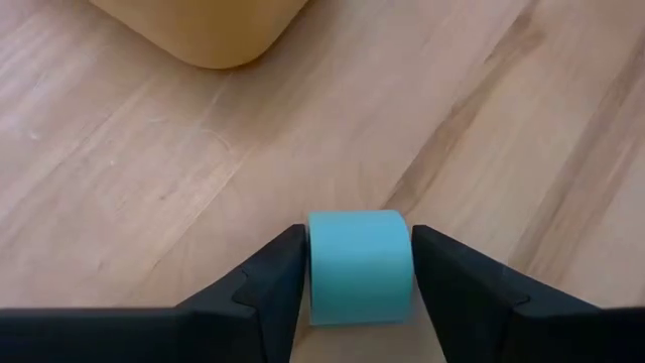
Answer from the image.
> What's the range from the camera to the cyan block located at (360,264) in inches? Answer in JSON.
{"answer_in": 3.4}
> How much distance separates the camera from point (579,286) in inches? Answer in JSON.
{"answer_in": 4.1}
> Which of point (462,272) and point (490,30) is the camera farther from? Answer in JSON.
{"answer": "point (490,30)"}
